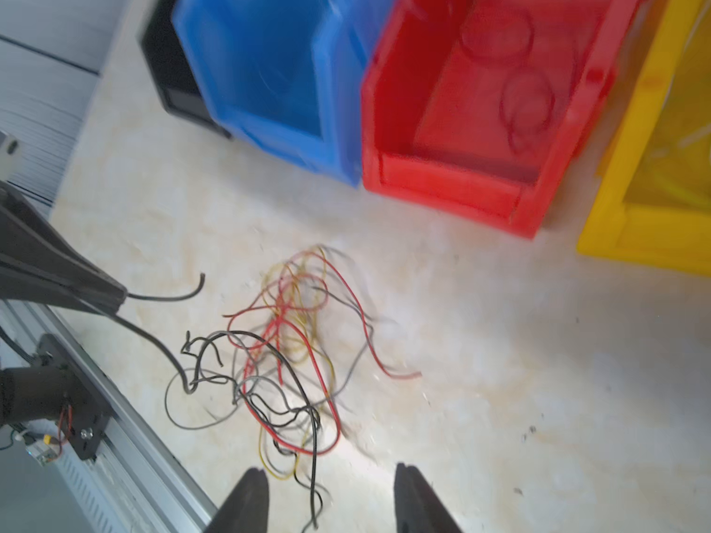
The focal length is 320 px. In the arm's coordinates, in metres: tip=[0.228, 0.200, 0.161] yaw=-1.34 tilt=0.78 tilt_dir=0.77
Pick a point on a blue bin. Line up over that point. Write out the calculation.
Blue bin: at (279, 49)
Where the gripper would land: (429, 406)
Gap right in the picture: about -0.112 m
Gap up in the picture: about 0.293 m
Picture right, in the arm's axes = (cos(yaw), sin(yaw)) = (cos(-1.34), sin(-1.34)) = (0.229, -0.973)
Picture up, in the arm's axes = (-sin(yaw), cos(yaw)) = (0.973, 0.229)
Move = gap right * picture right + gap up * picture up = -0.112 * (0.229, -0.973) + 0.293 * (0.973, 0.229) = (0.259, 0.176) m
Goal = tip + move = (0.228, 0.200) + (0.259, 0.176) = (0.487, 0.376) m
Distance to move = sqrt(0.259^2 + 0.176^2) = 0.313 m
Lined up before moving (within 0.02 m)? 0.313 >= 0.02, so no
